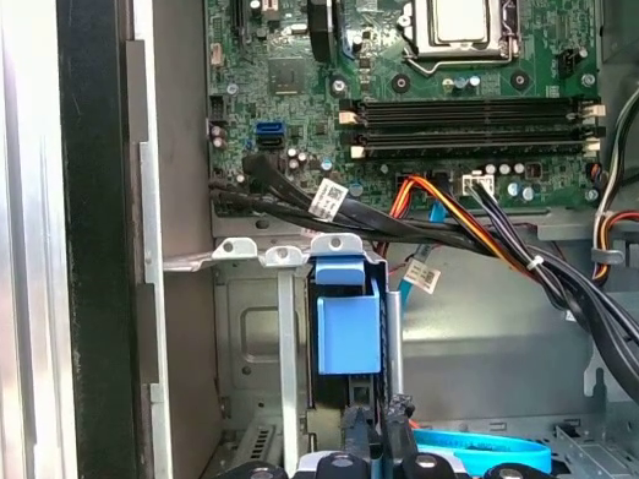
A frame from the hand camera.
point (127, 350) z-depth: 14.9 cm
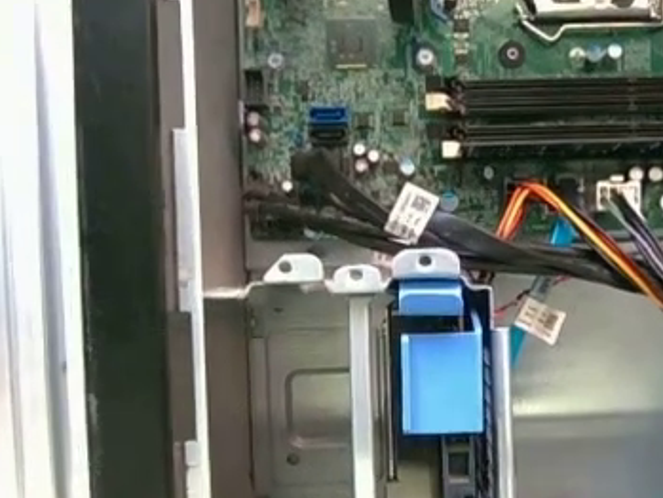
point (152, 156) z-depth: 18.5 cm
